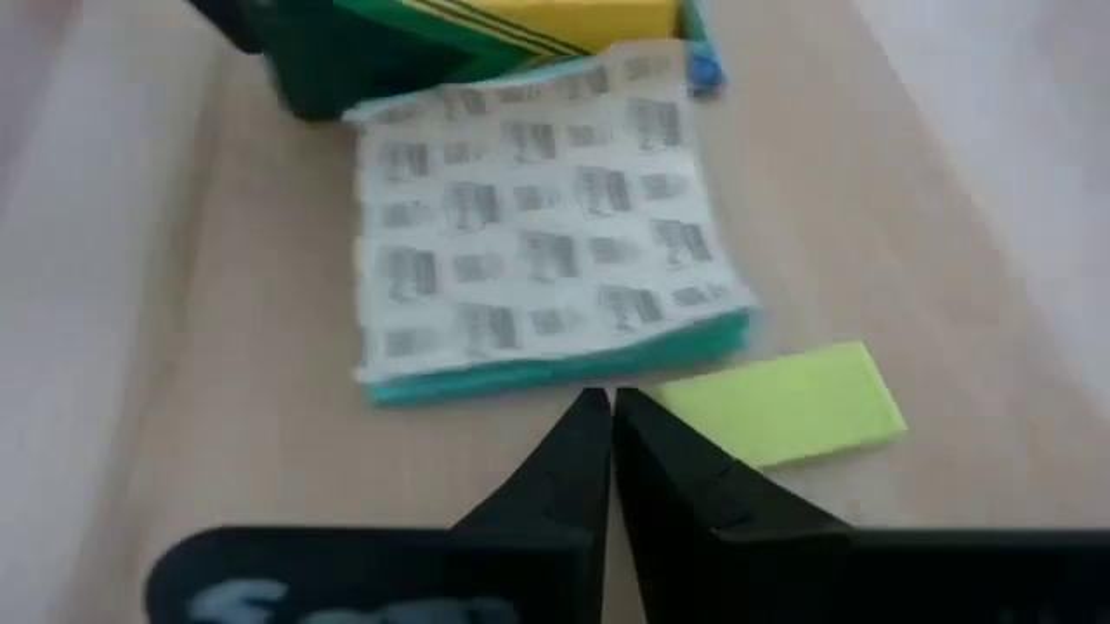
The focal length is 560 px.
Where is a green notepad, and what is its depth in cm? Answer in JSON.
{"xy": [800, 406], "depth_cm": 10.4}
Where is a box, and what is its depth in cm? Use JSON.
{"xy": [352, 51], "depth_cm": 12.5}
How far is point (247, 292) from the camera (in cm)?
11.9
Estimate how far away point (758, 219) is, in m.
0.125
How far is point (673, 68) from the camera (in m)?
0.135
